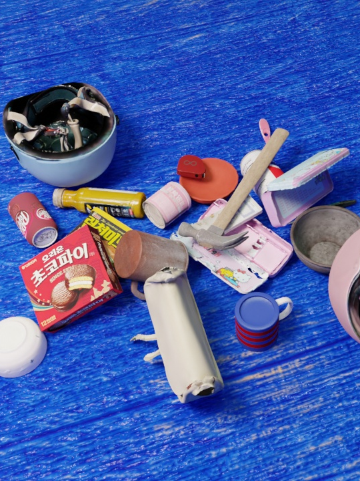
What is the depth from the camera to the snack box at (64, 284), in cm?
108.7
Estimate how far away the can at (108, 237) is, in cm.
116.2
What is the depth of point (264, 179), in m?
1.217
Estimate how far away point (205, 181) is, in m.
1.259
